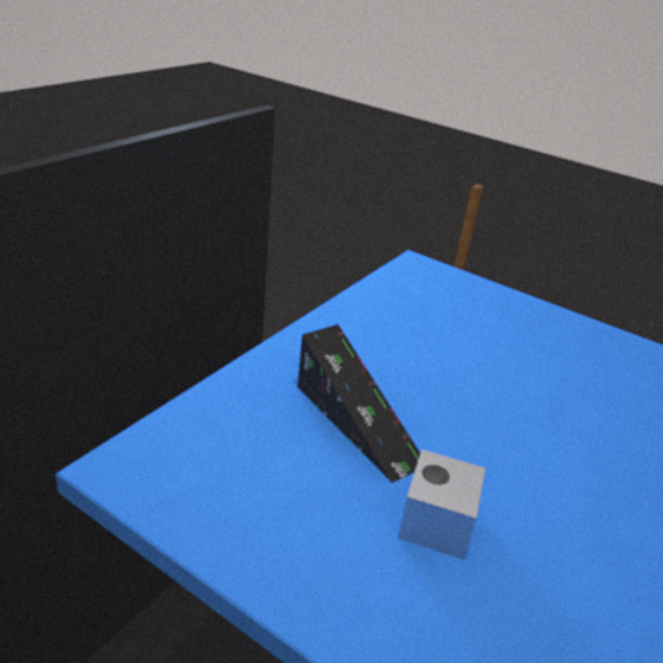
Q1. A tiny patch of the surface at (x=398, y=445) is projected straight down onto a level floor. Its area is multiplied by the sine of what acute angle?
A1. 67°

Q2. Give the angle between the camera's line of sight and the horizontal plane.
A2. 32°

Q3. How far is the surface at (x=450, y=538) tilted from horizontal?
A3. 90°

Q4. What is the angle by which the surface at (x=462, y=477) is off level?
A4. 0°

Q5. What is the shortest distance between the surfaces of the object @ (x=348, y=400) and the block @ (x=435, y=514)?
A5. 1.8 cm

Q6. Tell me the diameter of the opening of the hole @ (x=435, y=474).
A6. 2.7 cm

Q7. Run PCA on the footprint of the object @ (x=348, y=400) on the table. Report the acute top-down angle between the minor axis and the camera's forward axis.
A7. 55°

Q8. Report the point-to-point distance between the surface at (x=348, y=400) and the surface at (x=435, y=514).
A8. 17.8 cm

